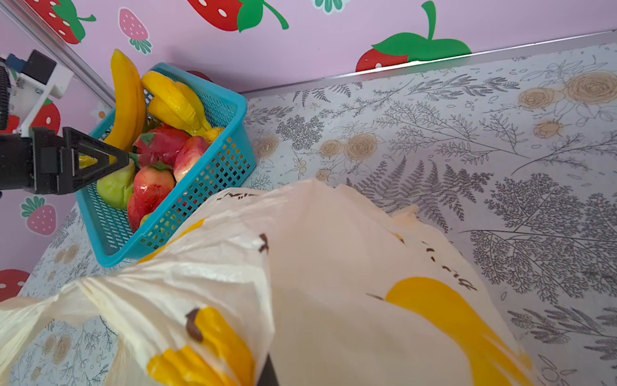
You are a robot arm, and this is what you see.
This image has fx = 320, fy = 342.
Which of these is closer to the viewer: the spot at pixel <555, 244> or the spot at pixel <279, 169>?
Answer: the spot at pixel <555, 244>
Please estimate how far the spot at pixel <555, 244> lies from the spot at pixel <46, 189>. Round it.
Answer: 18 in
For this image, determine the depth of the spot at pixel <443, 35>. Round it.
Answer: 17 in
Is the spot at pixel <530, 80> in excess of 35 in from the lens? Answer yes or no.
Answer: no
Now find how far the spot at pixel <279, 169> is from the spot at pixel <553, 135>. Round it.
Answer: 11 in
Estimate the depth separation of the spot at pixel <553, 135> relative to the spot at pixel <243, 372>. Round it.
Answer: 11 in
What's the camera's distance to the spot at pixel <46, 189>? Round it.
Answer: 11 in
